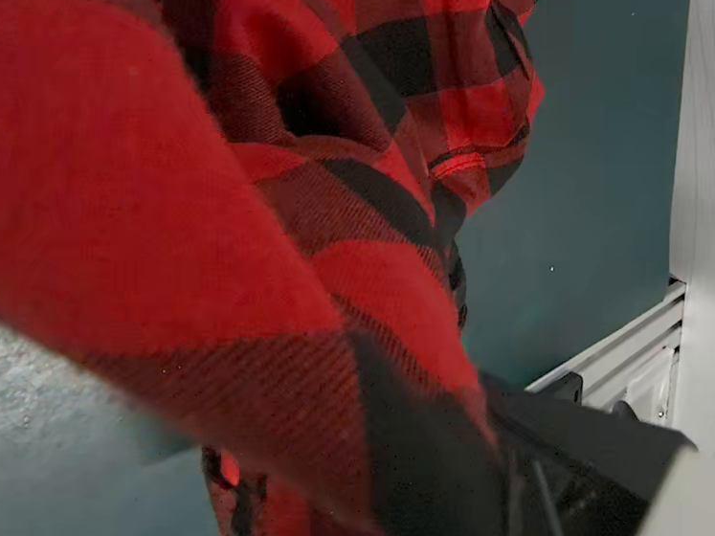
Figure out whether the spot at 714,204 or the spot at 100,508 is nearer the camera. the spot at 100,508
how much behind the spot at 420,33 is the spot at 599,167
[centimeters] No need to be exact. roughly 17 cm
What is the depth value of the spot at 200,483? [centimeters] No need to be exact. roughly 36 cm
Checking: how far is the spot at 694,300 from my camera right now? [centimeters] No need to be exact. roughly 63 cm
Please tell me the depth of the spot at 593,323 as seen from the camera. [centimeters] No need to be exact. roughly 55 cm
How much distance lies between the spot at 593,323 and the spot at 200,483, point to point? [centimeters] No need to be exact. roughly 34 cm
Q: distance between the spot at 420,33 and the spot at 599,167? [centimeters] No need to be exact. roughly 24 cm
